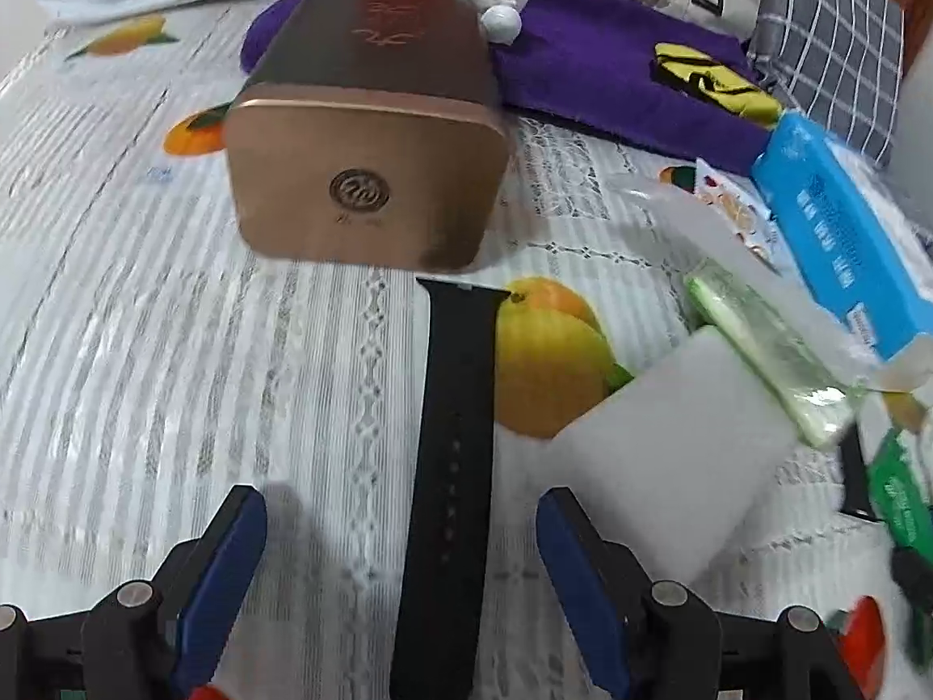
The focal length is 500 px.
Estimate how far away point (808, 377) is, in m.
0.11
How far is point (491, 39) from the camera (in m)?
0.19
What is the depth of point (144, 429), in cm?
12.9
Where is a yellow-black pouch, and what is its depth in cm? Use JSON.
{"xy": [681, 66], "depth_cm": 26.7}
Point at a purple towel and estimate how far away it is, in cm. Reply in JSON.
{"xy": [591, 88], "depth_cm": 20.8}
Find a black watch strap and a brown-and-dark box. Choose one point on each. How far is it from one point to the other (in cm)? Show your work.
Black watch strap: at (443, 584), depth ~ 11.8 cm
Brown-and-dark box: at (367, 140), depth ~ 12.5 cm
Gap across the image ~ 11.8 cm
Depth gap = 12.5 - 11.8 = 0.7 cm
Straight-line distance = sqrt(gap across the image**2 + depth gap**2) = sqrt(11.8**2 + 0.7**2) = 11.8 cm
